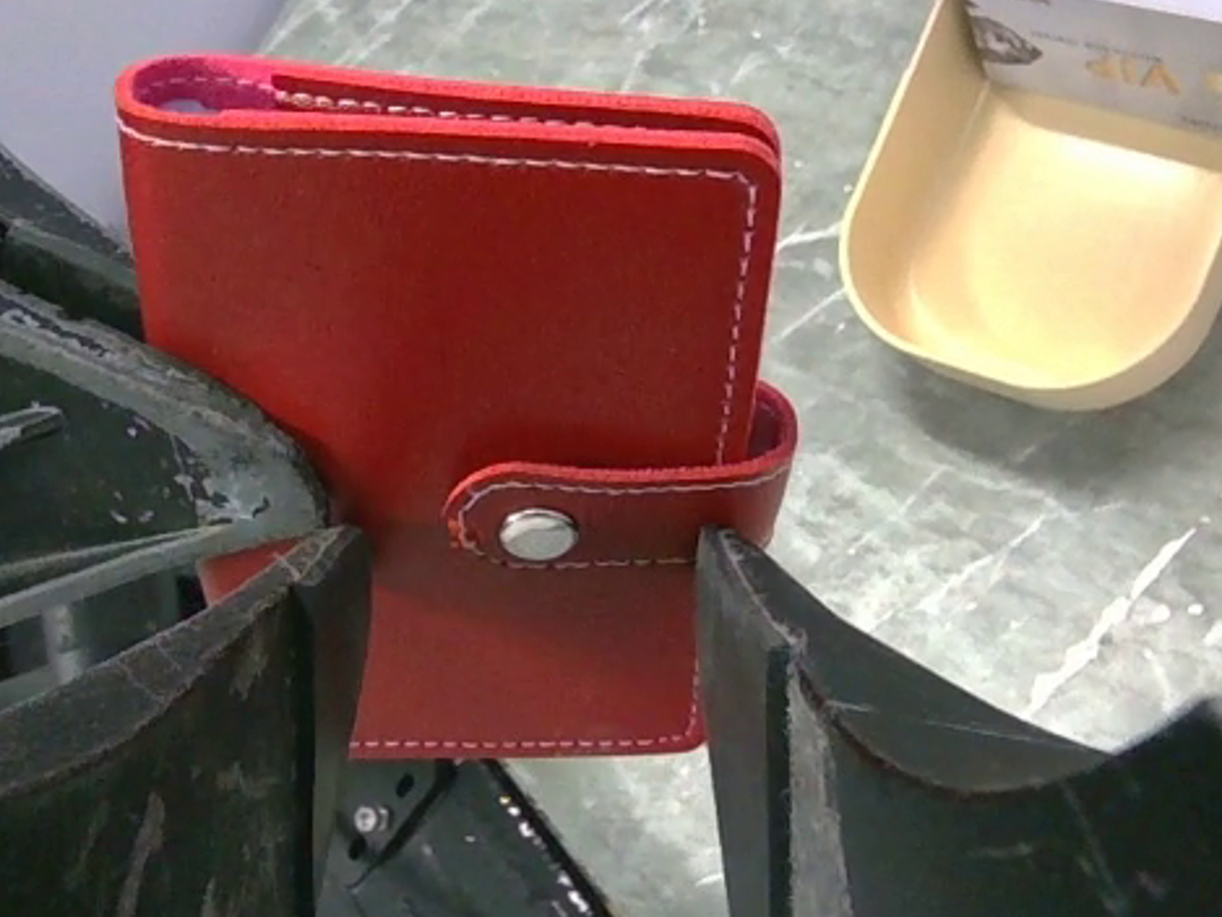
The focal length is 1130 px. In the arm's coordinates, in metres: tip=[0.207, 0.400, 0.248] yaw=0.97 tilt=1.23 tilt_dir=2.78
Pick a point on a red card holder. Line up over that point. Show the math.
Red card holder: pixel (457, 261)
Spot straight below the gripper: (529, 555)
Gap right in the image ≈ 0.012 m, ignoring height (the point only appears left of the landing spot because of the viewpoint)
Gap up in the image ≈ 0.027 m
Image right, in the arm's axes = (cos(yaw), sin(yaw)) = (cos(0.97), sin(0.97)) = (0.565, 0.825)
Image up, in the arm's axes = (-sin(yaw), cos(yaw)) = (-0.825, 0.565)
Move = gap right × image right + gap up × image up = 0.012 × (0.565, 0.825) + 0.027 × (-0.825, 0.565) = (-0.015, 0.025) m
New position = tip + move = (0.207, 0.400) + (-0.015, 0.025) = (0.192, 0.425) m
Distance to move = √((-0.015)² + 0.025²) = 0.029 m
Lined up already (within 0.02 m)? 0.029 ≥ 0.02, so no
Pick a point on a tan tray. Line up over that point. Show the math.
Tan tray: pixel (1046, 217)
Spot straight below the gripper: (529, 555)
Gap right in the image ≈ 0.029 m
Gap up in the image ≈ 0.135 m
Image right, in the arm's axes = (cos(yaw), sin(yaw)) = (cos(0.97), sin(0.97)) = (0.565, 0.825)
Image up, in the arm's axes = (-sin(yaw), cos(yaw)) = (-0.825, 0.565)
Move = gap right × image right + gap up × image up = 0.029 × (0.565, 0.825) + 0.135 × (-0.825, 0.565) = (-0.095, 0.100) m
New position = tip + move = (0.207, 0.400) + (-0.095, 0.100) = (0.112, 0.500) m
Distance to move = √((-0.095)² + 0.100²) = 0.138 m
Lined up already (within 0.02 m)? 0.138 ≥ 0.02, so no
